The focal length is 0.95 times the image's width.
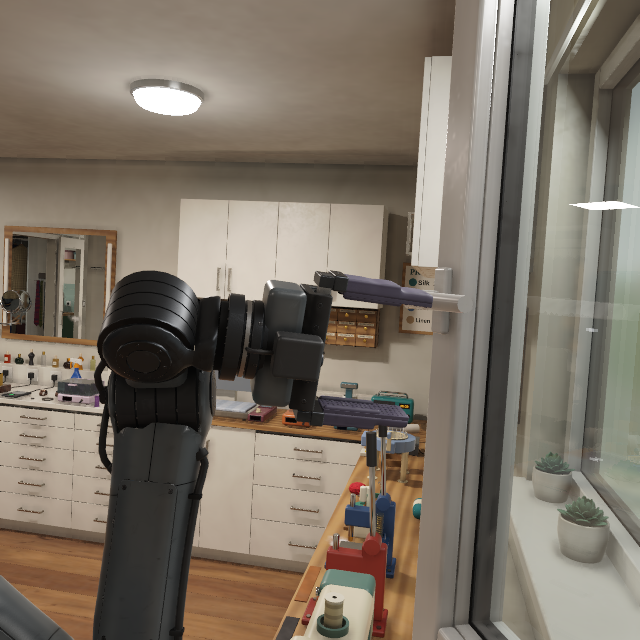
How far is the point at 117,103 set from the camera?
2.776 m

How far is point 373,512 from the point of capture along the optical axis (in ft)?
4.821

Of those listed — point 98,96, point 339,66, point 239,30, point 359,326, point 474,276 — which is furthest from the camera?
point 359,326

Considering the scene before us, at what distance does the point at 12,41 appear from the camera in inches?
82.05

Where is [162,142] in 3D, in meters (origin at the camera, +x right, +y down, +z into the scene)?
(-0.911, -1.027, 3.542)

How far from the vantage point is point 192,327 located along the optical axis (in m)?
0.468

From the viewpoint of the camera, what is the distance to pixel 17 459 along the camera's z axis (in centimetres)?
379.6

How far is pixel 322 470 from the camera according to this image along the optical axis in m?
3.428

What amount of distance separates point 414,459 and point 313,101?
1704mm

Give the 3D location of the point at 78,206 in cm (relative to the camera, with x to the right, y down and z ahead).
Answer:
(-167.0, -78.5, 423.2)

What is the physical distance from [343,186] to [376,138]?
0.743 metres

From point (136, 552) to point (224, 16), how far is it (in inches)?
66.62

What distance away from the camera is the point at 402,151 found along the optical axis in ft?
11.212

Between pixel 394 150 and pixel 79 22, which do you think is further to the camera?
pixel 394 150

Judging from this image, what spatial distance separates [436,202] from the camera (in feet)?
5.403

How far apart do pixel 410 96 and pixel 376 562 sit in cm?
177.3

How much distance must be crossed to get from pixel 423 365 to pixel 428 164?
2.326 meters

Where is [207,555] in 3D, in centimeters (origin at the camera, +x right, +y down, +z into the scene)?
(-67.3, 140.8, 366.0)

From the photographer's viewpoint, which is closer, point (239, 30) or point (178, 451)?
point (178, 451)

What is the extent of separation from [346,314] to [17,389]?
2.258 metres

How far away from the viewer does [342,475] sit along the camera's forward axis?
11.180 feet

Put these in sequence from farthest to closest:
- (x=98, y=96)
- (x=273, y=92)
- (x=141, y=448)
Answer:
(x=98, y=96) → (x=273, y=92) → (x=141, y=448)

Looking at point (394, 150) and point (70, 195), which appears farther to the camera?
point (70, 195)
